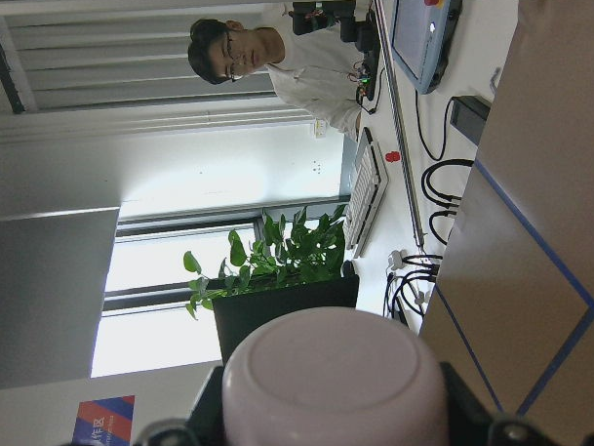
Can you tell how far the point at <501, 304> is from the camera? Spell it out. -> five hundred fifty-six millimetres
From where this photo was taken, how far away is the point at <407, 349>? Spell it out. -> one hundred twenty-five millimetres
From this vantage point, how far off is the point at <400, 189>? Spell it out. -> one thousand forty-seven millimetres
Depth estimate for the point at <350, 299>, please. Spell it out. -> one thousand fourteen millimetres
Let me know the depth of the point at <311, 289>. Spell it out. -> nine hundred sixty-eight millimetres
